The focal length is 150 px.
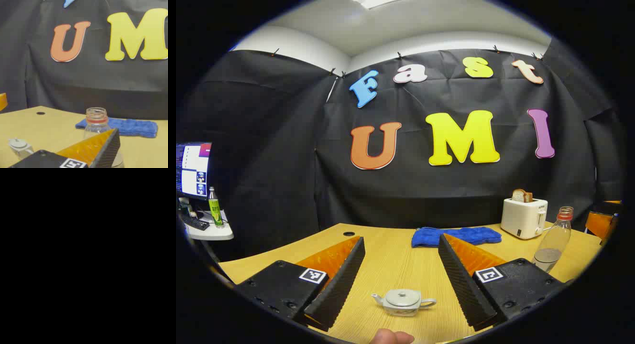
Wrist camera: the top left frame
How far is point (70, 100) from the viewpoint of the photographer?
1011mm

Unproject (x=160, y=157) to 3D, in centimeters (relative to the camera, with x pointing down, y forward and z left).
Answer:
(26.8, 36.7, -19.7)

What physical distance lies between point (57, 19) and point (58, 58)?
40.2 cm

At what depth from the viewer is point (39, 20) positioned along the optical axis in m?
1.362

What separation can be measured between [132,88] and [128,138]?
1.013ft

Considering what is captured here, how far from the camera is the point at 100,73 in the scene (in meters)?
0.851

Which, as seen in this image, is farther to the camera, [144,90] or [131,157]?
[144,90]

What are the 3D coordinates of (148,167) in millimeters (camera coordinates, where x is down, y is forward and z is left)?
(273, 332, -139)

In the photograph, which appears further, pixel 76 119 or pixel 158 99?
pixel 76 119

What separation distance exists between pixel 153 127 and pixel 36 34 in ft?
4.254

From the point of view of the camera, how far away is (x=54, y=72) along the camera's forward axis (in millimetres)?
1094

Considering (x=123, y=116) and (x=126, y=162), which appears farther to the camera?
(x=123, y=116)

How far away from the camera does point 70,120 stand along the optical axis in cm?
82.9

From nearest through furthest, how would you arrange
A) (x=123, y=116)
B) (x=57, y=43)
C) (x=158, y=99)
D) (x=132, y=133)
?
(x=132, y=133)
(x=158, y=99)
(x=123, y=116)
(x=57, y=43)

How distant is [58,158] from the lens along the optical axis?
0.094m

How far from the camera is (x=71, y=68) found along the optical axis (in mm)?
990

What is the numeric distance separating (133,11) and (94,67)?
0.444m

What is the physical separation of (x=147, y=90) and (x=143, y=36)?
328 millimetres

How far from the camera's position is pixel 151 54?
2.207 feet

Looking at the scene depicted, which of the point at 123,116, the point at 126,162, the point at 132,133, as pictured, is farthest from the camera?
the point at 123,116

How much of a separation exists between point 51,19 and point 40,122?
37.54 inches

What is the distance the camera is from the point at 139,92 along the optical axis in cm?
71.4

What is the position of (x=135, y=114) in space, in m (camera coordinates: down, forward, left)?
(0.190, 0.760, -0.264)
